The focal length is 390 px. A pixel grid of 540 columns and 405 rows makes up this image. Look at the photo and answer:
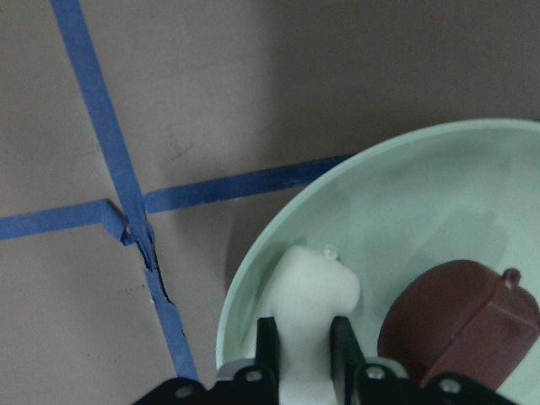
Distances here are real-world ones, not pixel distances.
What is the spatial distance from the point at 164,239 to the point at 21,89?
0.08 m

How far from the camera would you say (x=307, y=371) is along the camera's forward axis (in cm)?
13.8

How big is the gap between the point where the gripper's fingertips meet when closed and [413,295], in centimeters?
5.2

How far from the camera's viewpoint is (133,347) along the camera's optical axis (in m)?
0.19

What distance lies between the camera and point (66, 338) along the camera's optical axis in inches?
7.39

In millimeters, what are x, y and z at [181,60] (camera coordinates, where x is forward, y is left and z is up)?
(148, 34, 54)

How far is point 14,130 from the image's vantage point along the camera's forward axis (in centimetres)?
15.3

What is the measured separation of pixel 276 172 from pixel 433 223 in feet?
0.24

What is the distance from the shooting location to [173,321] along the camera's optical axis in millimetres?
187

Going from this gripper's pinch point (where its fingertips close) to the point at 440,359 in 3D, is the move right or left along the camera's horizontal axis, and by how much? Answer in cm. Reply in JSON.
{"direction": "right", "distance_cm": 4.9}

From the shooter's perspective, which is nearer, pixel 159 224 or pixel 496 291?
pixel 496 291

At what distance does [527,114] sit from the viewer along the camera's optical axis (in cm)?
16.1

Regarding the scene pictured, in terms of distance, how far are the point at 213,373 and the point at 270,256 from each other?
85 mm

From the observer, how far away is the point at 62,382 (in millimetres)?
197

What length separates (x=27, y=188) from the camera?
0.16 meters

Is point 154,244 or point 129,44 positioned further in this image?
point 154,244

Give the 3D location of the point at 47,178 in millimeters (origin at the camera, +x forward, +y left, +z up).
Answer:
(161, 92, 11)

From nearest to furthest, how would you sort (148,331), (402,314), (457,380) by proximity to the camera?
(457,380) < (402,314) < (148,331)

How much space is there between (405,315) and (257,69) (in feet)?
0.38

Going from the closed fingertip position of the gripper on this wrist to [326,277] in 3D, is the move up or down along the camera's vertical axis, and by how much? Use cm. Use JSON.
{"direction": "up", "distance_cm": 2.9}

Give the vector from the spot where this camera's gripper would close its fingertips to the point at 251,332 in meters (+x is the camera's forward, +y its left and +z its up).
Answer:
(0.008, 0.021, 0.002)

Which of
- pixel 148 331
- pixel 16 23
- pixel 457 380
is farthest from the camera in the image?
pixel 148 331

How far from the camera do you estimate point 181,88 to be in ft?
0.50

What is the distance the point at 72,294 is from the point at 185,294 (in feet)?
0.17

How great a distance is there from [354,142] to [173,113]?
0.07 meters

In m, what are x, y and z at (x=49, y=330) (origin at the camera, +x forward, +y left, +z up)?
(0.186, 0.106, -0.060)
